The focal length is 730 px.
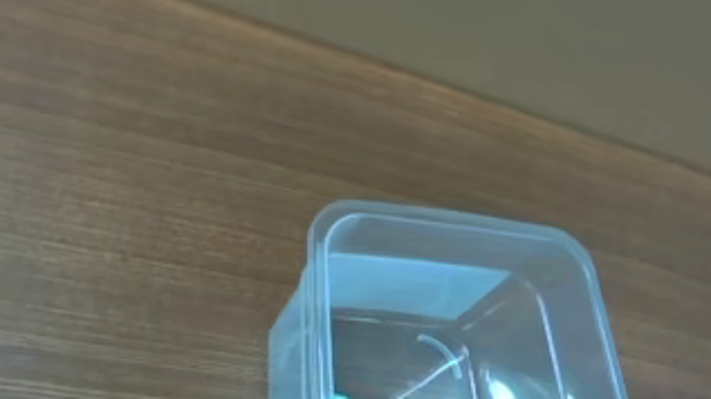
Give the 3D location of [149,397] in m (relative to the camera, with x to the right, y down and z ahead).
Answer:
(-0.094, 0.090, 0.322)

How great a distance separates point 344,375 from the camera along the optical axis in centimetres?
36.1

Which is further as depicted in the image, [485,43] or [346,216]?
[485,43]

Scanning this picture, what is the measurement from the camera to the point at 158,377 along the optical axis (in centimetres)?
32.8

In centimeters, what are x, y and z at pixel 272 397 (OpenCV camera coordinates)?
(-4.0, 9.5, 34.1)

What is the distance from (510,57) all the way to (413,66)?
0.062 metres

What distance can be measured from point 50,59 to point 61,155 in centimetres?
6.3

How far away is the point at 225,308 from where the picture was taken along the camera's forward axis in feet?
1.176

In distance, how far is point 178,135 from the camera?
399 millimetres

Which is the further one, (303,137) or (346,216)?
(303,137)

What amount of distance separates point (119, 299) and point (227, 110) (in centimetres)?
13.3

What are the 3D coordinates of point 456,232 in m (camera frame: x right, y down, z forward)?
(0.042, 0.014, 0.310)

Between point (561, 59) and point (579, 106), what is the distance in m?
0.050

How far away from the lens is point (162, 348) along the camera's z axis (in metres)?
0.336

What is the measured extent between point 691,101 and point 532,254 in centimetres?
23.6

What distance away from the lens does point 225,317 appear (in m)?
0.356

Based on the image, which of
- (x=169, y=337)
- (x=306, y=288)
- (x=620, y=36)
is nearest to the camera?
(x=306, y=288)

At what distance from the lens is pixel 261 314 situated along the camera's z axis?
36.4cm

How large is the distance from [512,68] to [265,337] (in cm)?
24.6

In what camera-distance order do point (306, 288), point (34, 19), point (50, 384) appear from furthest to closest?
point (34, 19) → point (50, 384) → point (306, 288)

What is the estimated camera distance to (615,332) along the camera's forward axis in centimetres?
44.5

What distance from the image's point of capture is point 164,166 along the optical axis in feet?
1.266

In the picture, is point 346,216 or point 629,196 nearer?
point 346,216
